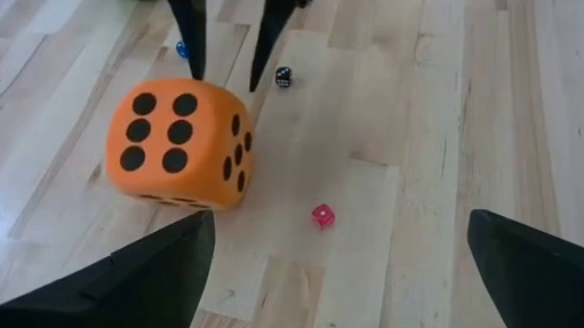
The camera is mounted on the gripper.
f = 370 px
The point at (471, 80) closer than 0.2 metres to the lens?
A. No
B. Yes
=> A.
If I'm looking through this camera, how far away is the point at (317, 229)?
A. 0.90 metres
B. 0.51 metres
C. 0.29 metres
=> C.
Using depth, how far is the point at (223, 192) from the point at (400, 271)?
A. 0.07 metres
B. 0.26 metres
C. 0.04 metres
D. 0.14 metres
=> D.
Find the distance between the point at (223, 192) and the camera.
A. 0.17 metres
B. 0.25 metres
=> B.
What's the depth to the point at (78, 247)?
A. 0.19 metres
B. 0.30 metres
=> B.
